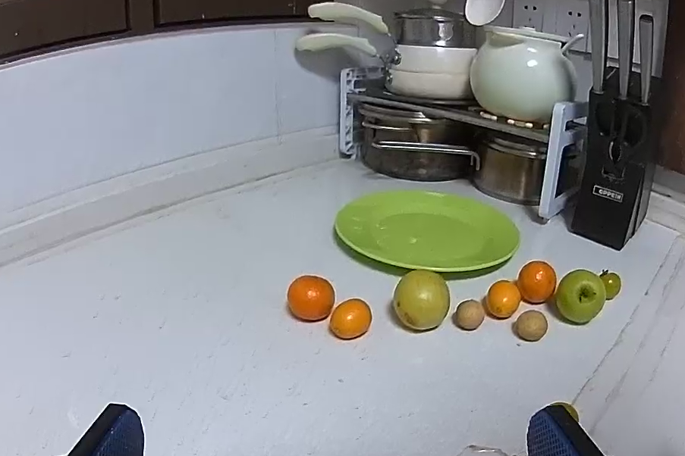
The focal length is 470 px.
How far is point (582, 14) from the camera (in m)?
0.604
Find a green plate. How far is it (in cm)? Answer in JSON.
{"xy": [426, 232], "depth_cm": 56.9}
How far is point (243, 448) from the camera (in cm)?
29.2
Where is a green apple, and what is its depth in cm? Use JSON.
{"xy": [580, 296], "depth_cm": 39.2}
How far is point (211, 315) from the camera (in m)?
0.424
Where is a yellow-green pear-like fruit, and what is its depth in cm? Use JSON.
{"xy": [421, 300], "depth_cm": 38.5}
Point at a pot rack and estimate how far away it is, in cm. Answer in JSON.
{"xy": [562, 155], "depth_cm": 57.1}
